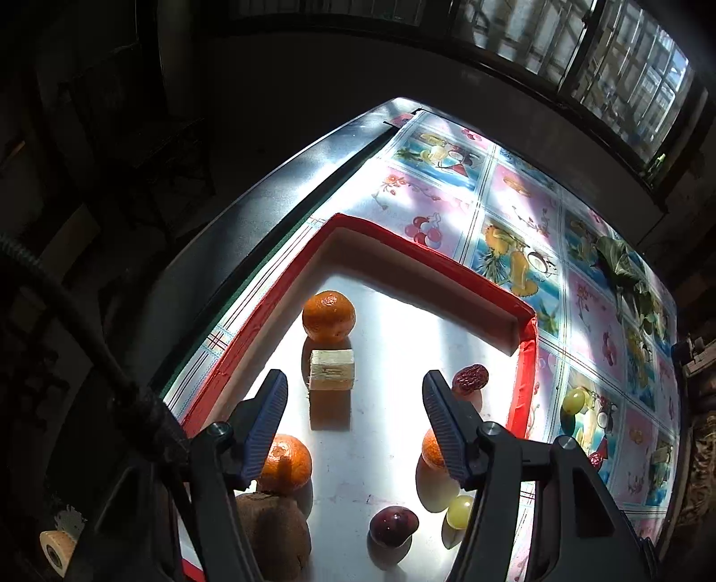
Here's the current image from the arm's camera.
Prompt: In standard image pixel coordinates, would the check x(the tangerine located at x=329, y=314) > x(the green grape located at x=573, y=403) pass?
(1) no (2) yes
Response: (1) no

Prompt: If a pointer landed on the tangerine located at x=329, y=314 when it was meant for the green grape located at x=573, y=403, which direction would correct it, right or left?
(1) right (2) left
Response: (1) right

